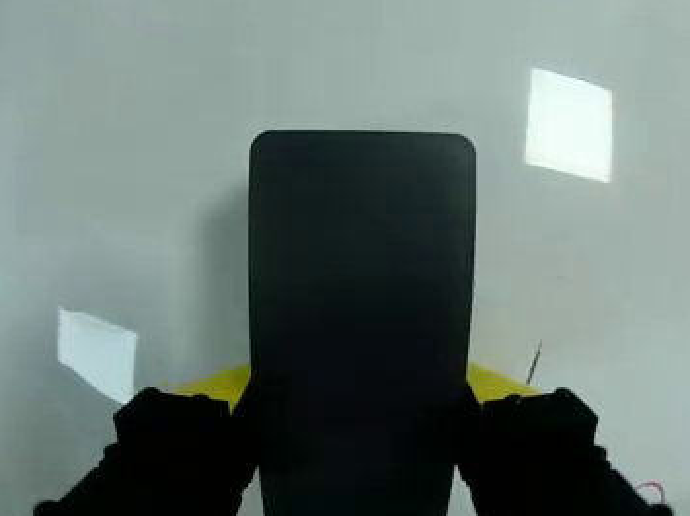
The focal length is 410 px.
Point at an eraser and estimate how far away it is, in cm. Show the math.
Location: (361, 333)
Opposite edges: (250, 339), (467, 347)
Span in pixels = sqrt((467 - 250)**2 + (347 - 339)**2) = 217 px
True span ~ 5.1 cm
Depth = focal length * true span / span in pixels = 410 * 5.1 / 217 = 9.6 cm
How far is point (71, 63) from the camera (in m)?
0.164
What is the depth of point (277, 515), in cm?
9.4
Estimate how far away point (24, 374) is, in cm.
15.8
